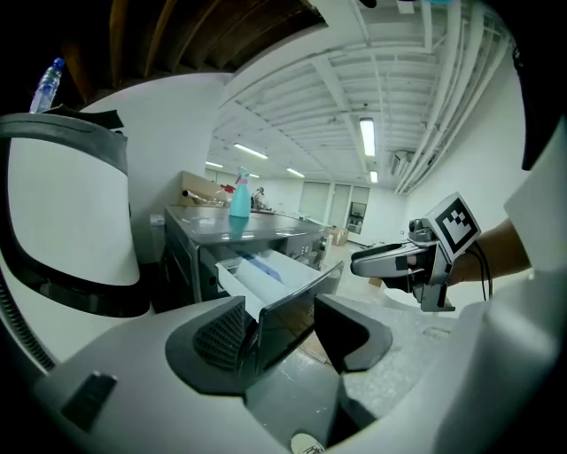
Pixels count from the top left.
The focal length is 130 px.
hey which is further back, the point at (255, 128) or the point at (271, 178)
point at (271, 178)
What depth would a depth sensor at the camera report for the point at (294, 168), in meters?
4.95
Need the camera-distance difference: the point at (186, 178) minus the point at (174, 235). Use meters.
0.89
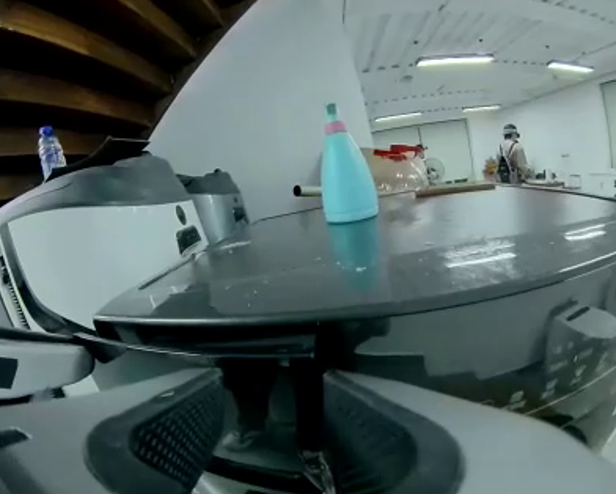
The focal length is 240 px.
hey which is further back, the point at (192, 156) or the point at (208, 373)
point at (192, 156)
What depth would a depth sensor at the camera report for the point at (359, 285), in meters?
0.12
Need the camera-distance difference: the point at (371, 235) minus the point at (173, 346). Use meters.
0.08
